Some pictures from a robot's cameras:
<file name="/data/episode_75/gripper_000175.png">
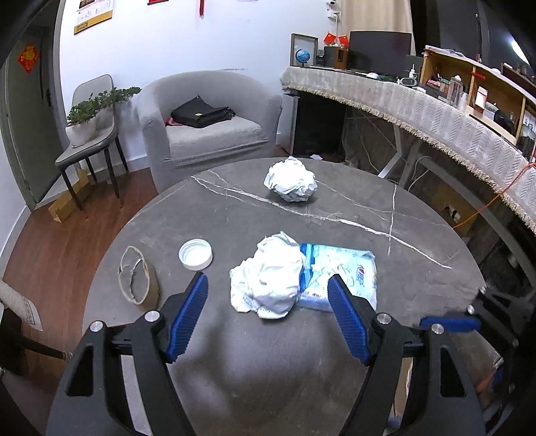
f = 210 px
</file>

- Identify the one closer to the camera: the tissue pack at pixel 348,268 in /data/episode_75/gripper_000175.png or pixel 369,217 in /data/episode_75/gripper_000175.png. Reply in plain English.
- The tissue pack at pixel 348,268 in /data/episode_75/gripper_000175.png is nearer.
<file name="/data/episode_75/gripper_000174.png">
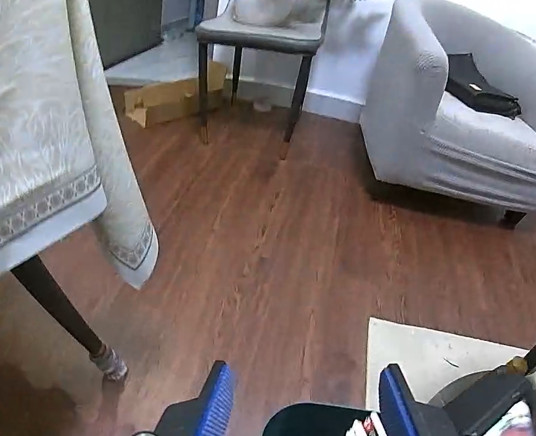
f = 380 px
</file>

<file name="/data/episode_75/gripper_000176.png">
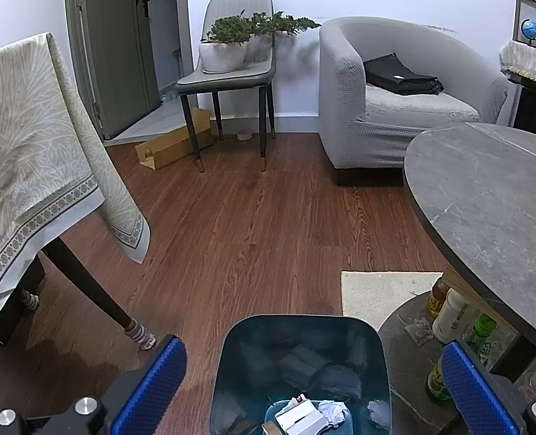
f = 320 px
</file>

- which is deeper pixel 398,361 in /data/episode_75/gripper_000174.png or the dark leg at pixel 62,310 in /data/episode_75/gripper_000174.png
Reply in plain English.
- Pixel 398,361 in /data/episode_75/gripper_000174.png.
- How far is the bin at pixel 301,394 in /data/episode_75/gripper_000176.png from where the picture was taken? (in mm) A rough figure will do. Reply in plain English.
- Its depth is about 573 mm.
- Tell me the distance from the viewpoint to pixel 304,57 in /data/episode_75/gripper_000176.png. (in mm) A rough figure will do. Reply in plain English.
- Roughly 1544 mm from the viewpoint.
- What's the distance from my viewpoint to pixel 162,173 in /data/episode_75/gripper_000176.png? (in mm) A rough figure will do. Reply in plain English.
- It's about 1534 mm away.
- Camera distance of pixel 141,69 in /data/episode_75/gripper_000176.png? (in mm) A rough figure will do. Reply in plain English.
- Roughly 2345 mm.
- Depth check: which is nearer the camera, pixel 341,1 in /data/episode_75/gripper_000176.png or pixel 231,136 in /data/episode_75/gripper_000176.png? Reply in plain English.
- pixel 341,1 in /data/episode_75/gripper_000176.png
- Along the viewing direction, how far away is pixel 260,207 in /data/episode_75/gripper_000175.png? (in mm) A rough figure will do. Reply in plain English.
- Depth: 243 mm.
